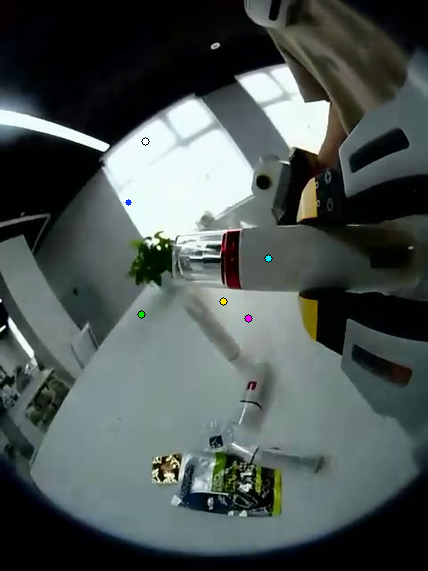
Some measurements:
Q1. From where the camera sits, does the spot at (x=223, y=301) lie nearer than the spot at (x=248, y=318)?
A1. No.

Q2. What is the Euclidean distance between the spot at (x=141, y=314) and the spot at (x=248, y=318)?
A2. ~79 cm.

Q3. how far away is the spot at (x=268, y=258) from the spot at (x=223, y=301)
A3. ~54 cm.

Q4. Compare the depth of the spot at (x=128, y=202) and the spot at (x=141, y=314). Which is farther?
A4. The spot at (x=128, y=202).

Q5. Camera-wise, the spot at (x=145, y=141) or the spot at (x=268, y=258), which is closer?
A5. The spot at (x=268, y=258).

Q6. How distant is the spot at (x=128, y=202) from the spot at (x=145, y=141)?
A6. ~89 cm.

